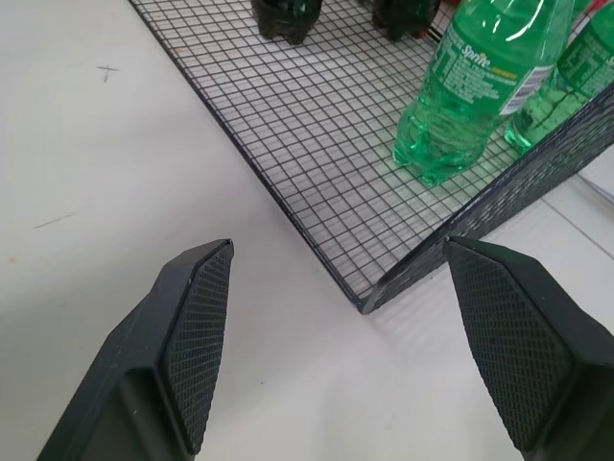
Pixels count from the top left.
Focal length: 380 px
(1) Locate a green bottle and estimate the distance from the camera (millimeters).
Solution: column 480, row 87, 206 millimetres
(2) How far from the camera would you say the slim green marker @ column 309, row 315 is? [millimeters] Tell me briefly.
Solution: I can't tell, because I don't see any slim green marker.
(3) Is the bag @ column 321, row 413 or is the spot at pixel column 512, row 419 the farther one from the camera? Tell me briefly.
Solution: I can't spot any bag.
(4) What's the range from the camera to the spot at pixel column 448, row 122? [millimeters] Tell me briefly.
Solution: Estimated at 232 millimetres.
